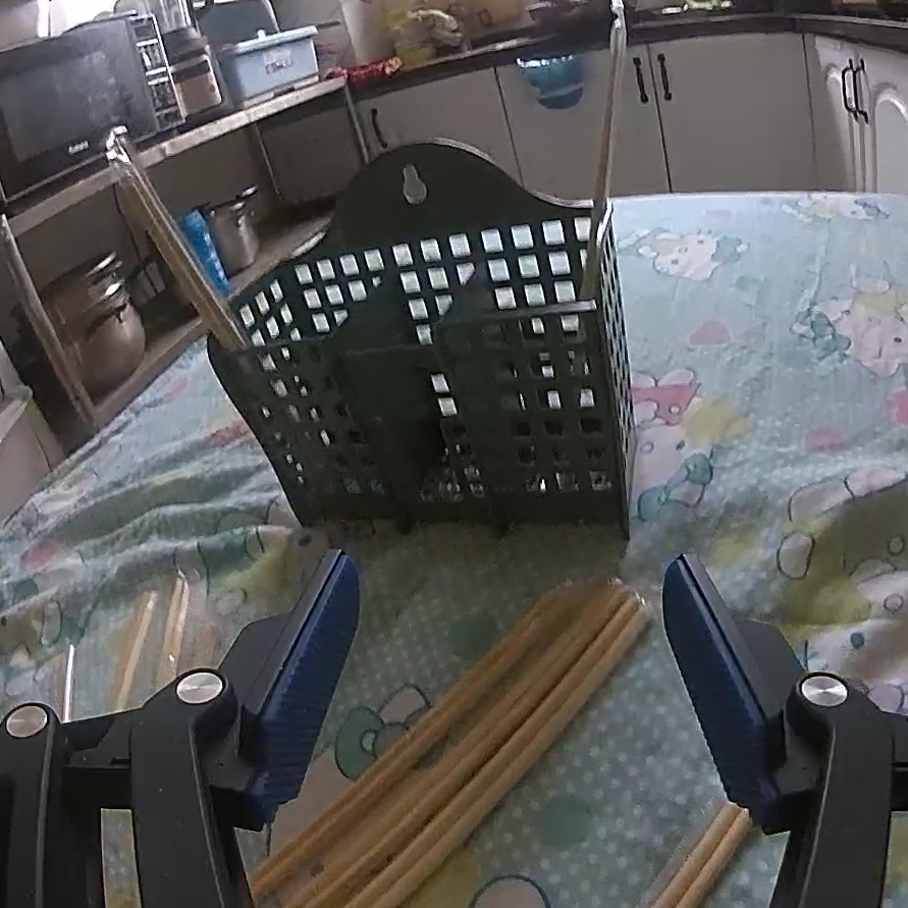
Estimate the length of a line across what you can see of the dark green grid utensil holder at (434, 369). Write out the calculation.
Real size ≈ 17.6 cm
Opposite edges: (417, 521), (426, 143)
Size in pixels = √((426 − 417)² + (521 − 143)²) = 378 px
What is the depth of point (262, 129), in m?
1.718
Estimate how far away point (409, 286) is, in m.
0.302
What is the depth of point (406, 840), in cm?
16.9
